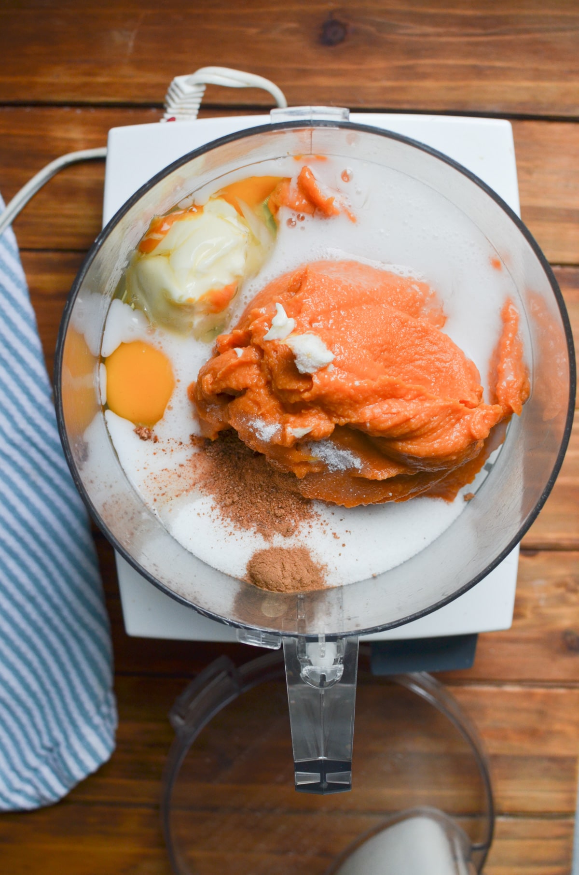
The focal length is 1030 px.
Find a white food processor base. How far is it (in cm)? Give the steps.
Position in the image: (431, 130)
Edges: (265, 117), (379, 669)
Size in the image = √((379 - 265)² + (669 - 117)²) = 564 px
True size ≈ 26.2 cm
Depth = focal length · true size / size in the image = 1030 · 26.2 / 564 = 47.8 cm
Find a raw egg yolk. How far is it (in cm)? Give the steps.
Position in the image: (138, 382)
Edges: (134, 341), (144, 424)
Size in the image = √((144 - 134)² + (424 - 341)²) = 84 px
True size ≈ 3.8 cm
Depth = focal length · true size / size in the image = 1030 · 3.8 / 84 = 46.6 cm
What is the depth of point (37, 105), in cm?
54.3
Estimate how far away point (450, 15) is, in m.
0.536
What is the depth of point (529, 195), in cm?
53.7
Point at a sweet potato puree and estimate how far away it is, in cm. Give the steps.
Position in the image: (362, 389)
Edges: (210, 360), (519, 410)
Size in the image = √((519 - 210)² + (410 - 360)²) = 313 px
True size ≈ 13.6 cm
Depth = focal length · true size / size in the image = 1030 · 13.6 / 313 = 44.8 cm
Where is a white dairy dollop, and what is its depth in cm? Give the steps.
Position in the image: (196, 256)
Edges: (144, 291), (245, 222)
Size in the image = √((245 - 144)² + (291 - 222)²) = 122 px
True size ≈ 5.6 cm
Depth = focal length · true size / size in the image = 1030 · 5.6 / 122 = 47.3 cm
